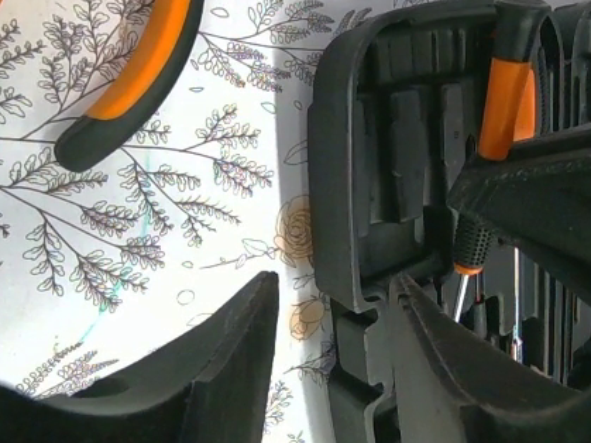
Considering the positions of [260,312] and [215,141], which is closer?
[260,312]

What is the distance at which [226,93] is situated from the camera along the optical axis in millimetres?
192

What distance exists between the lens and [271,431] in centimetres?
23.1

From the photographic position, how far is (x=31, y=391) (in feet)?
0.569

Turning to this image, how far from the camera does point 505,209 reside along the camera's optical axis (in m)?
0.167

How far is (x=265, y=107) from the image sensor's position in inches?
7.99

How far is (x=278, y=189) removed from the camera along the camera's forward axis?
0.212m

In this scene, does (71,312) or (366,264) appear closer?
(71,312)

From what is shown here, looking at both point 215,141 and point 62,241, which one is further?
point 215,141

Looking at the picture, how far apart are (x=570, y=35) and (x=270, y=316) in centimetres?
22.3

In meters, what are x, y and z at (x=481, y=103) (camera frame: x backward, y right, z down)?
(-0.251, 0.088, -0.056)

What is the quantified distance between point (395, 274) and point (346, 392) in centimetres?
5.3

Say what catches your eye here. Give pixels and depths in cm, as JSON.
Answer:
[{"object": "orange-and-black screwdriver", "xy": [504, 107], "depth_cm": 16.3}, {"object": "orange-handled pliers", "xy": [165, 19], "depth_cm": 16.0}]

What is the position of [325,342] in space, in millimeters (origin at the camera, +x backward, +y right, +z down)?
(-240, 13, 52)

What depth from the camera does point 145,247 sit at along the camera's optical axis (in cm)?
18.6

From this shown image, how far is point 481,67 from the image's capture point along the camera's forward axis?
0.812 ft

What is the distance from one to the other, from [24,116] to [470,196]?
0.438ft

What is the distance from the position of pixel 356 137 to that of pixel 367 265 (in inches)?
2.38
